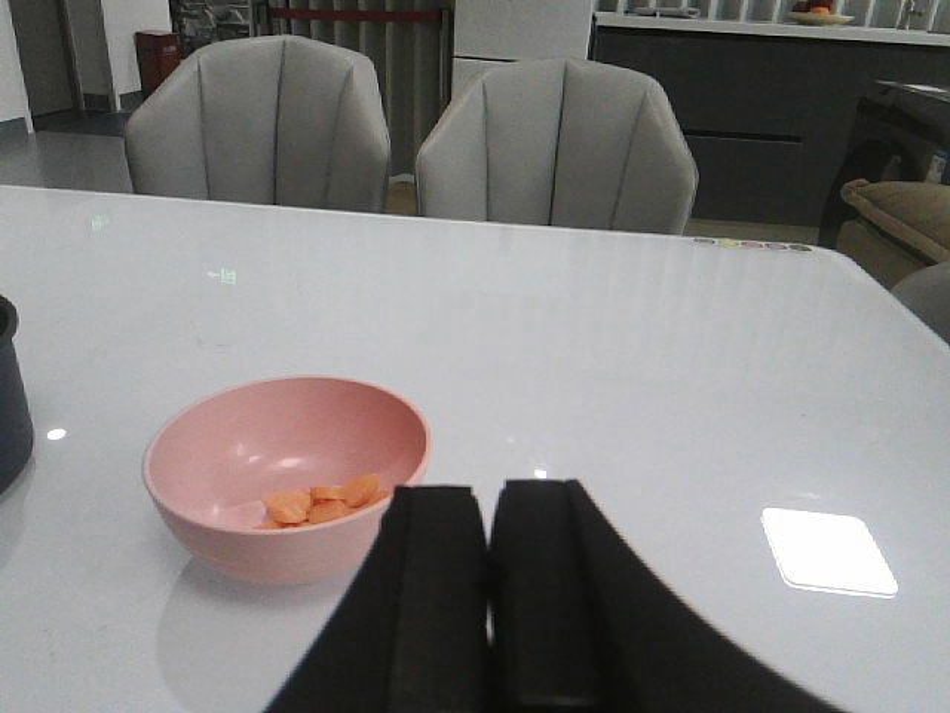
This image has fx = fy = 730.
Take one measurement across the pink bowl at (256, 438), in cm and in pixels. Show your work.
Physical span ≈ 12.3 cm
Edge pixels: (144, 479), (420, 479)
Apparent span = 420 - 144 = 276 px
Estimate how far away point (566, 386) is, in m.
0.548
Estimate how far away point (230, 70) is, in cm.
136.1
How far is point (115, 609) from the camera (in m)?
0.335
